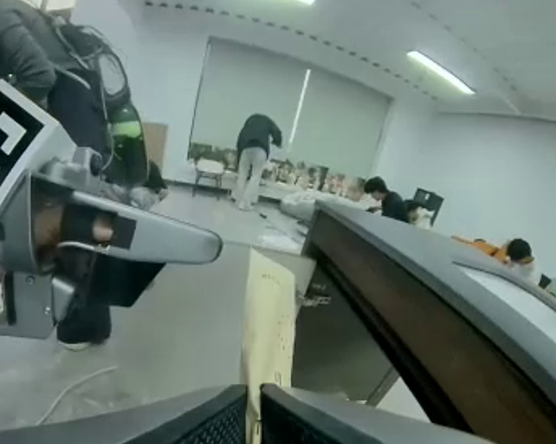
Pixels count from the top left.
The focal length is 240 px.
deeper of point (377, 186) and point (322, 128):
point (322, 128)
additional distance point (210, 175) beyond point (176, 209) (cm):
91
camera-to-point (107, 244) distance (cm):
13
